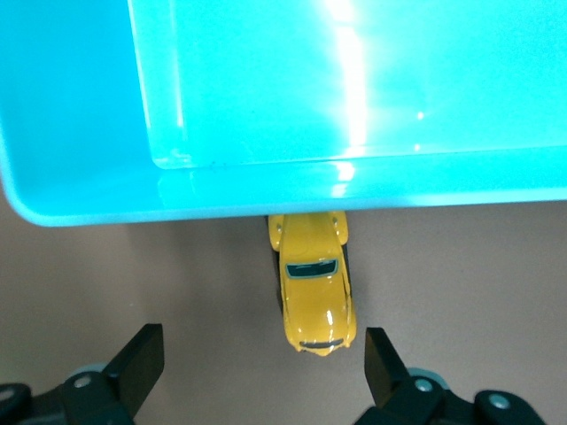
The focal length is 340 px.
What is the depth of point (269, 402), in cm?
25.9
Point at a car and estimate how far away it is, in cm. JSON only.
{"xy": [314, 292], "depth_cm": 20.1}
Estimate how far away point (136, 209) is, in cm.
13.3
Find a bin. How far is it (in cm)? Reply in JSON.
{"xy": [81, 190], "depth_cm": 15.2}
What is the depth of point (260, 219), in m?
0.225
